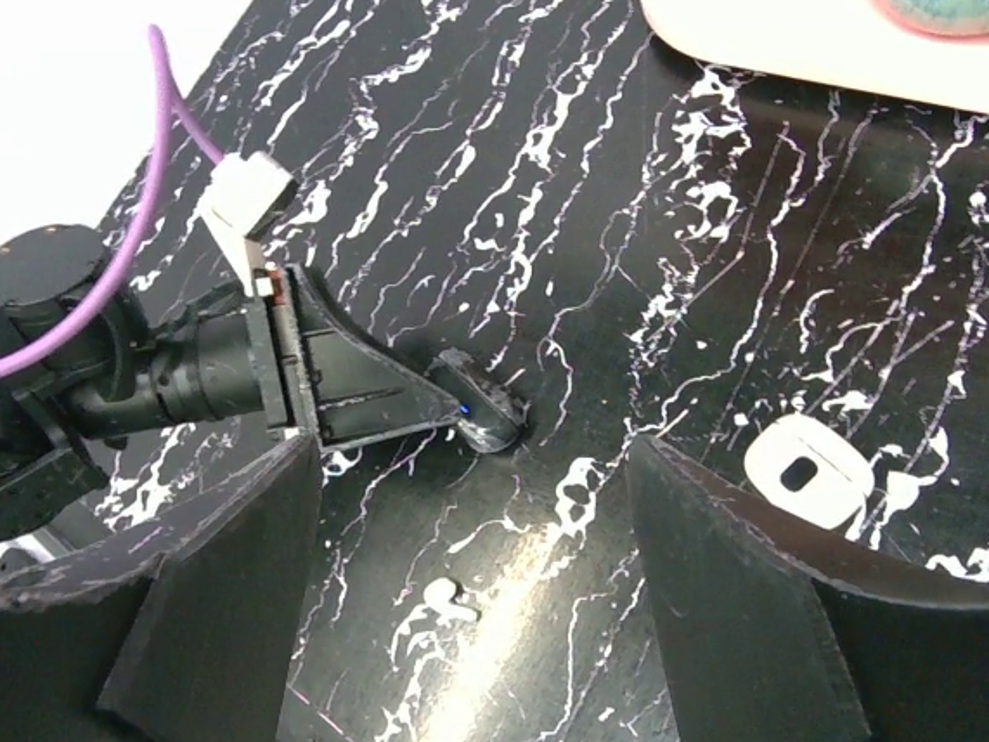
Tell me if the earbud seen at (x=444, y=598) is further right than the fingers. no
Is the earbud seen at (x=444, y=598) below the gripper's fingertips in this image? yes
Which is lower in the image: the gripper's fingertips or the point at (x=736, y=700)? the point at (x=736, y=700)
